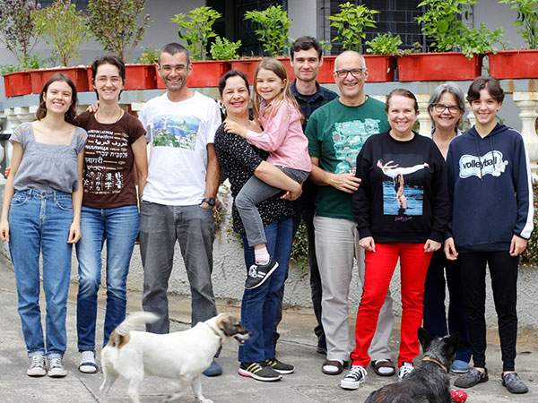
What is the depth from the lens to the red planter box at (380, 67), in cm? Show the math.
Edges: (366, 64), (396, 64)
True span across the view ≈ 24.5 cm
Span in pixels = 396 - 366 = 30 px
Focal length ≈ 770 px
Depth = focal length · true span / span in pixels = 770 · 24.5 / 30 = 628.8 cm
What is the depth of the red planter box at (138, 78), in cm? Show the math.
Edges: (125, 77), (156, 77)
True span across the view ≈ 28.1 cm
Span in pixels = 156 - 125 = 31 px
Depth = focal length · true span / span in pixels = 770 · 28.1 / 31 = 698.0 cm
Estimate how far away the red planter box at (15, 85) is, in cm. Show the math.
Edges: (4, 85), (31, 82)
True span across the view ≈ 25.6 cm
Span in pixels = √((31 - 4)² + (85 - 82)²) = 27 px
Depth = focal length · true span / span in pixels = 770 · 25.6 / 27 = 730.1 cm
